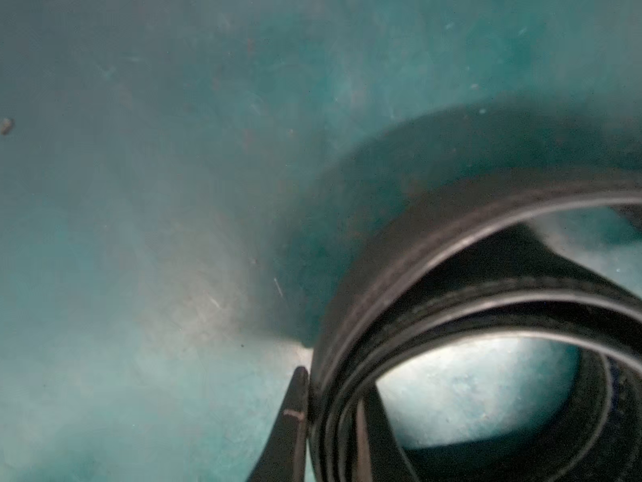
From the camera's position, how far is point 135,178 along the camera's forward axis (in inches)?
3.63

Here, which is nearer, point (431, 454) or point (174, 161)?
point (174, 161)

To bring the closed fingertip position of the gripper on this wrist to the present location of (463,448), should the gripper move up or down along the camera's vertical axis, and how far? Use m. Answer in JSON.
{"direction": "down", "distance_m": 0.034}

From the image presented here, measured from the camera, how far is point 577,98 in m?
0.076

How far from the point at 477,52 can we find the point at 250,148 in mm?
71

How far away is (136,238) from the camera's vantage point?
0.324 ft

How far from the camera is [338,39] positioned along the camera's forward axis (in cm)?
7.6

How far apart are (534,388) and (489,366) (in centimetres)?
2.1

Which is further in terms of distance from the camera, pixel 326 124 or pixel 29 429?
pixel 29 429

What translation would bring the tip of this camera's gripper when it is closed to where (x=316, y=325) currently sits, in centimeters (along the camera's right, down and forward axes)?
(-0.2, -1.8, 0.8)

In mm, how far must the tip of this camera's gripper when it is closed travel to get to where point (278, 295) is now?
34

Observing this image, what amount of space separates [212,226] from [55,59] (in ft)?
0.219

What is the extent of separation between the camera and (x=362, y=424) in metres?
0.071

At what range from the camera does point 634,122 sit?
3.01 inches

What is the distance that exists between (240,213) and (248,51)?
0.046m

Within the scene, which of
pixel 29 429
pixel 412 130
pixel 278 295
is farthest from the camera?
pixel 29 429

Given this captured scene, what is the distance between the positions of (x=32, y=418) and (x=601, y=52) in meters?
0.257

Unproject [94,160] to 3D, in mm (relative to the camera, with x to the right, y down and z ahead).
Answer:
(-77, -26, 91)

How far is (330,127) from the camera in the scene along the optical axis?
0.083 meters

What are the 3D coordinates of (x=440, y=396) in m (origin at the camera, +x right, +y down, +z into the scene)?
(0.048, 0.059, 0.110)

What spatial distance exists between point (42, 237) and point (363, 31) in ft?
0.431

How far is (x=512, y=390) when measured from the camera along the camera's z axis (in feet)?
0.350

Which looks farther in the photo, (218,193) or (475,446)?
(475,446)

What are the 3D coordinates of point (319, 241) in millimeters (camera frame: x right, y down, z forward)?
(0, 0, 94)

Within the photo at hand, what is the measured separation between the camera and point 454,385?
4.25 inches

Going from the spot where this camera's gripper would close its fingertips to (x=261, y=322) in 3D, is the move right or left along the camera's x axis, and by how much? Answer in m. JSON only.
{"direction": "left", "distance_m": 0.024}

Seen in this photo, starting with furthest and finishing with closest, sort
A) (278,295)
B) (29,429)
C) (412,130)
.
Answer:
1. (29,429)
2. (278,295)
3. (412,130)
